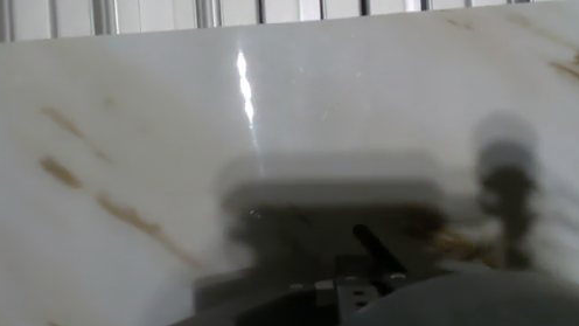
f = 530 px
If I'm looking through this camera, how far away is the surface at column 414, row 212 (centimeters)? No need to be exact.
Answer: 24 cm
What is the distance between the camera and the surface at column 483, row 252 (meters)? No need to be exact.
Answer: 0.24 m
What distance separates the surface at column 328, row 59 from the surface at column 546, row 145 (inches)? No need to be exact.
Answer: 4 in
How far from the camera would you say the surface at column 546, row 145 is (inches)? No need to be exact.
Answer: 9 in
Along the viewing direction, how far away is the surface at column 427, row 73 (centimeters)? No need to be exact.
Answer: 24 cm
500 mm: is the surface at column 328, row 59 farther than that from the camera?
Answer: Nope
